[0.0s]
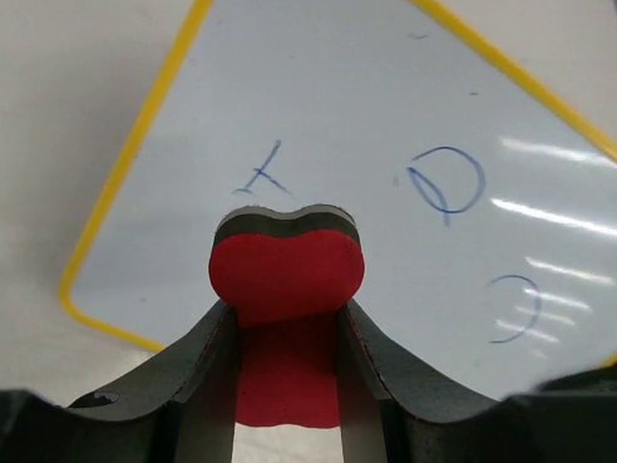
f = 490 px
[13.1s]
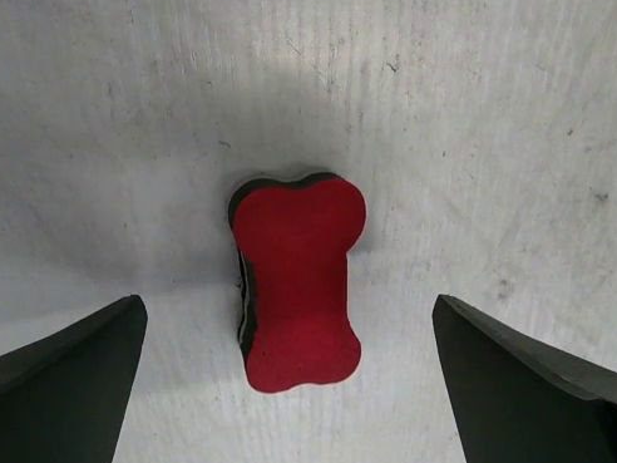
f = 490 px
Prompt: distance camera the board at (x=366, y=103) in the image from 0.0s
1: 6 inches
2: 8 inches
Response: 2

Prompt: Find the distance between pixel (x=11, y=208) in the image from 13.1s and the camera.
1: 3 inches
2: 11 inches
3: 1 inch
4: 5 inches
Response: 4

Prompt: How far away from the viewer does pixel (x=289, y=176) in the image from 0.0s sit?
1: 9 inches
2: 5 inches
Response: 1

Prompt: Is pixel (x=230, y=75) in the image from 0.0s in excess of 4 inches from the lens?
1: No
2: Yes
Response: 2

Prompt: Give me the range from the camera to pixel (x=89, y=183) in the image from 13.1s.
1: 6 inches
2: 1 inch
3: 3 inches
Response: 1

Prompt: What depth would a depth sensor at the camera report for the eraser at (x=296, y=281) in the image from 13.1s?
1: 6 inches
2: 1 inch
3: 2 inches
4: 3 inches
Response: 1

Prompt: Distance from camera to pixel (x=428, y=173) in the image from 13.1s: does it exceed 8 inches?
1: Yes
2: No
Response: 2

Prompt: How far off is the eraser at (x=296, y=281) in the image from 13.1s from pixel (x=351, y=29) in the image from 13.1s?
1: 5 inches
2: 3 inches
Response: 2

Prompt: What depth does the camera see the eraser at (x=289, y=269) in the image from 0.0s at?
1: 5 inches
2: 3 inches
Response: 1

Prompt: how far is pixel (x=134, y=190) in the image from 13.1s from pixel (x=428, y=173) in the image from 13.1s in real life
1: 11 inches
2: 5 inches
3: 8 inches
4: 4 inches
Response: 4

